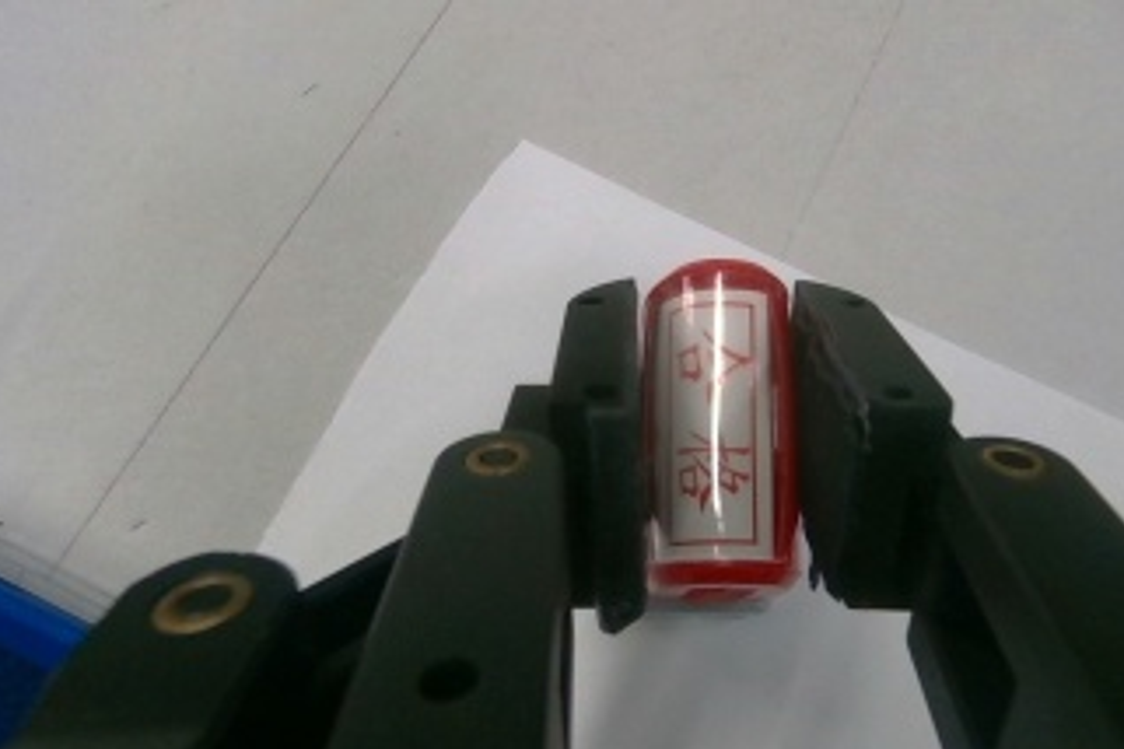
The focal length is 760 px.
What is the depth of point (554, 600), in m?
0.062
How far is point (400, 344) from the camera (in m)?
0.145
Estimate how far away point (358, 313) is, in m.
0.147
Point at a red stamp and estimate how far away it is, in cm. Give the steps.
Location: (719, 435)
Endpoints: (715, 260), (724, 599)
Span in the image = √((724 - 715)² + (599 - 260)²) = 339 px
Real span ≈ 4.8 cm
Distance = focal length · real span / span in the image = 760 · 4.8 / 339 = 10.8 cm
